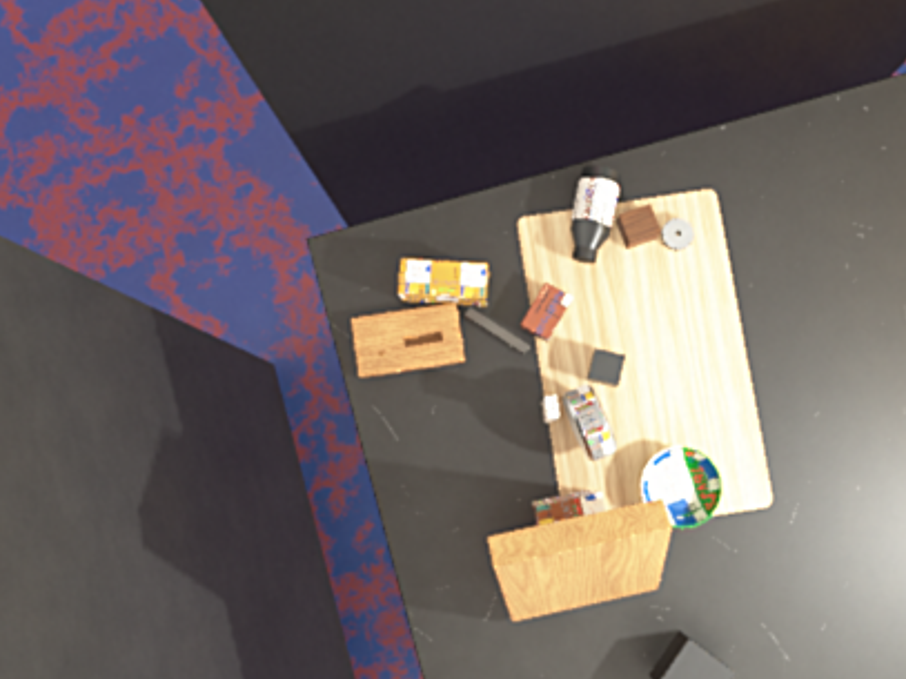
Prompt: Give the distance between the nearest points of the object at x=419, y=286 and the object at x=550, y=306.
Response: 5 cm.

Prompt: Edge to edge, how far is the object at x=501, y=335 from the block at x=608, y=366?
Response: 7 cm.

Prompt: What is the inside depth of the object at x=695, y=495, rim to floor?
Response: 3 cm.

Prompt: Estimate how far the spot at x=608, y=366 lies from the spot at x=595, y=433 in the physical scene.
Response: 9 cm.

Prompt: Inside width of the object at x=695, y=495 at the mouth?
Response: 9 cm.

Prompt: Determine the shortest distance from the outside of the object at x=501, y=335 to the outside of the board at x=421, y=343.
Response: 1 cm.

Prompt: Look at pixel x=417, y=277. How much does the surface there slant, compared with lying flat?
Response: 0°.

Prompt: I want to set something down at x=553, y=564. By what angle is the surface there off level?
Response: 68°.

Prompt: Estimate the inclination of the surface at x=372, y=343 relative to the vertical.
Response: 88°.

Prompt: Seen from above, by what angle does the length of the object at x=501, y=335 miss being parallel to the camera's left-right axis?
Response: 34°.

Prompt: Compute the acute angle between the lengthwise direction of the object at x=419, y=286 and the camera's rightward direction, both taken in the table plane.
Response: 4°.

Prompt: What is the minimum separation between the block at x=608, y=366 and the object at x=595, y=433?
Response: 1 cm.

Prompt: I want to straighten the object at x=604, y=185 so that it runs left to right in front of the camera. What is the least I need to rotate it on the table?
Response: 78°.

